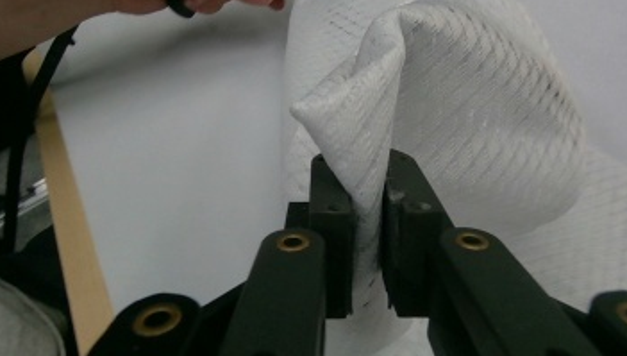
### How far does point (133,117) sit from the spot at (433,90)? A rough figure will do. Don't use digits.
Two hundred sixty-five millimetres.

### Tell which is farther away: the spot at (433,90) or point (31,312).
Point (31,312).

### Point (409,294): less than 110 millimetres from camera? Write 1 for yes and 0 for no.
1

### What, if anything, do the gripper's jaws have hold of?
They are holding a fold of white, textured mesh-like fabric.

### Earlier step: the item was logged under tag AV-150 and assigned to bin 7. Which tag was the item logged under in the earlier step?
AV-150

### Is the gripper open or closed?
The gripper is mostly closed, with its jaws pinched together.

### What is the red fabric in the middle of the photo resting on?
The fabric is white, not red, and it's on a white surface.

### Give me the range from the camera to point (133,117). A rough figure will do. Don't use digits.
Three hundred nine millimetres.

